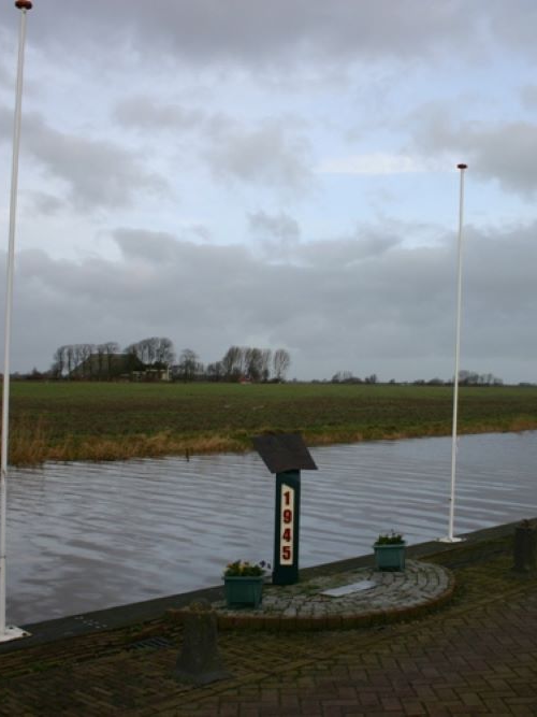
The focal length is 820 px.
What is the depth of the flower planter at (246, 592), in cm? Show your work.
Endpoints: (223, 592), (263, 592)
Physical size ≈ 33.9 cm
Size in the image = 263 − 223 = 40 px
Distance = focal length × physical size / size in the image = 820 × 33.9 / 40 = 695.0 cm
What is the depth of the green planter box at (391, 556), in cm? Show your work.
Endpoints: (373, 557), (405, 557)
Physical size ≈ 32.6 cm
Size in the image = 405 − 373 = 32 px
Distance = focal length × physical size / size in the image = 820 × 32.6 / 32 = 835.4 cm
